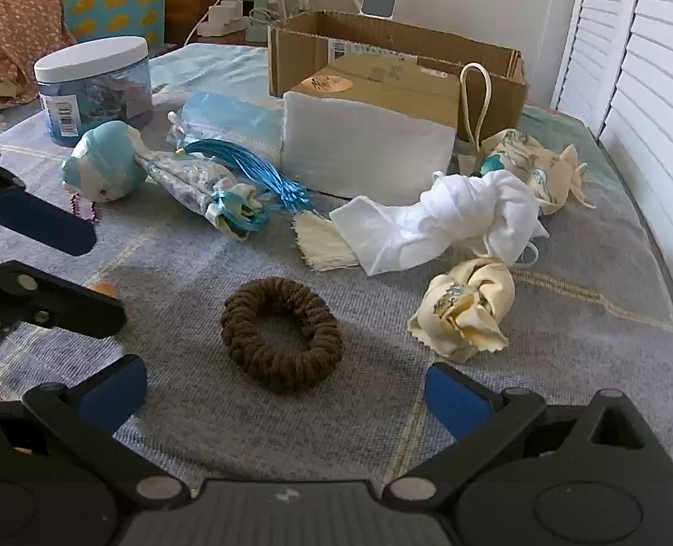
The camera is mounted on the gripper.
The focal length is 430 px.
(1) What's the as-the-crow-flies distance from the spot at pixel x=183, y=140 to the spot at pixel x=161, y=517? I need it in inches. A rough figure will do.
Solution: 11 inches.
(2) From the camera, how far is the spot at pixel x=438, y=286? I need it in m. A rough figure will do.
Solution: 0.18 meters.
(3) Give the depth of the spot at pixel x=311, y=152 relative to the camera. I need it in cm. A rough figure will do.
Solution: 24 centimeters.
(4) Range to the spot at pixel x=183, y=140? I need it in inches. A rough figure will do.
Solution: 11 inches.
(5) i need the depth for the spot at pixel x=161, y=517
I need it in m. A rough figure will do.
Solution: 0.05 meters.
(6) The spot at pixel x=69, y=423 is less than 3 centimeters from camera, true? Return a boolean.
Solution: False
